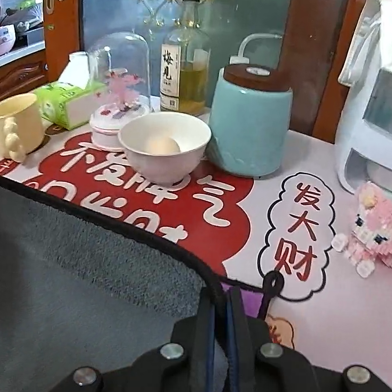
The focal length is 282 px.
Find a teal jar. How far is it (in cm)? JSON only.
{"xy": [250, 125], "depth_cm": 32.3}
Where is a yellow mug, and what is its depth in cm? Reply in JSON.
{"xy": [16, 128], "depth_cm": 30.8}
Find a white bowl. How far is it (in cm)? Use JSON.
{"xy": [165, 144], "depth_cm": 33.3}
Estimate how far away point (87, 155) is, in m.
0.38
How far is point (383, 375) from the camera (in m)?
0.20
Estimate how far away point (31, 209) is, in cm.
18.0
